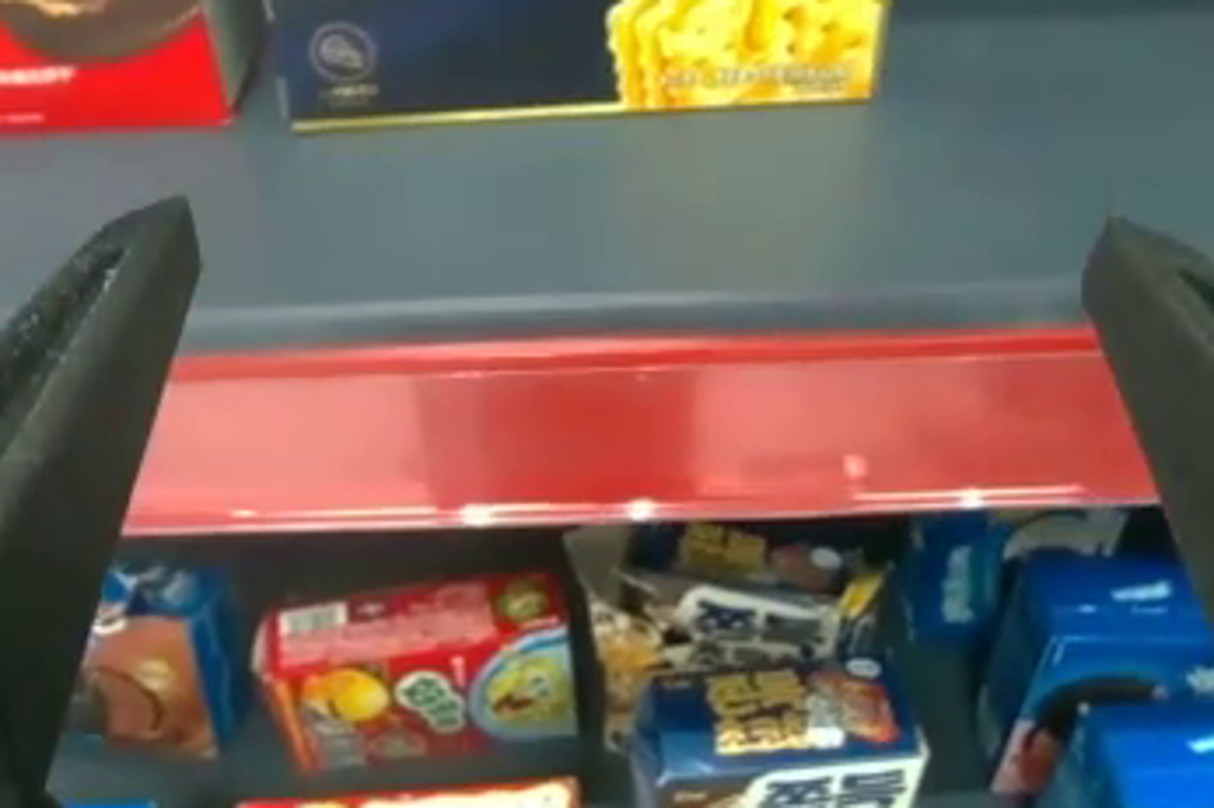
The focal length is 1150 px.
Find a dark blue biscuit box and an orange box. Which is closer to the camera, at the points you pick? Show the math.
Dark blue biscuit box: pixel (778, 753), depth: about 40.4 cm
Orange box: pixel (421, 669), depth: about 52.1 cm
Comparison: 40.4 < 52.1
Closer to the camera: dark blue biscuit box
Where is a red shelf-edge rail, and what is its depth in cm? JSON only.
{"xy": [683, 424], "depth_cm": 23.0}
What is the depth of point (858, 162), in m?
0.276
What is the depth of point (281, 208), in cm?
26.2
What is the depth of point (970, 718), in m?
0.542
